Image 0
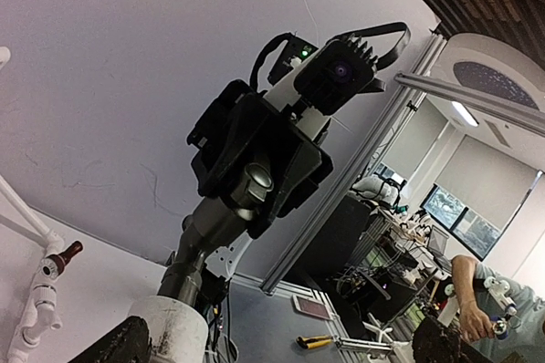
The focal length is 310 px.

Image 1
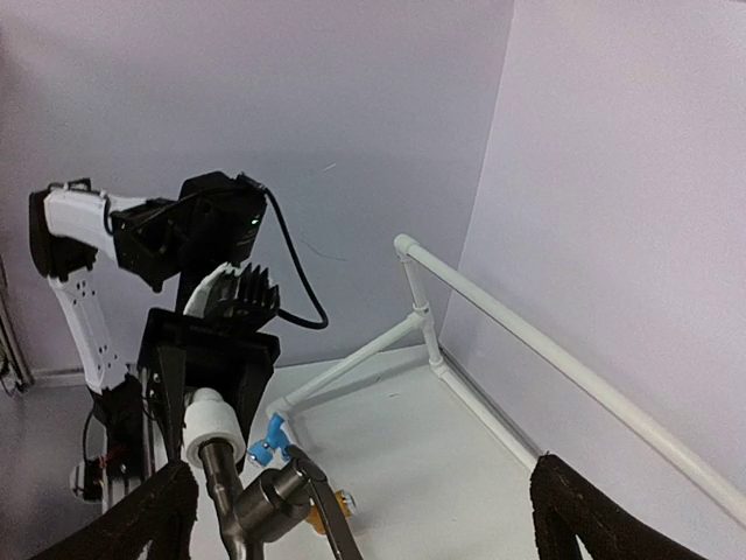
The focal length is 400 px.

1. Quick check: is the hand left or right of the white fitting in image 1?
right
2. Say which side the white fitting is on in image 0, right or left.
left
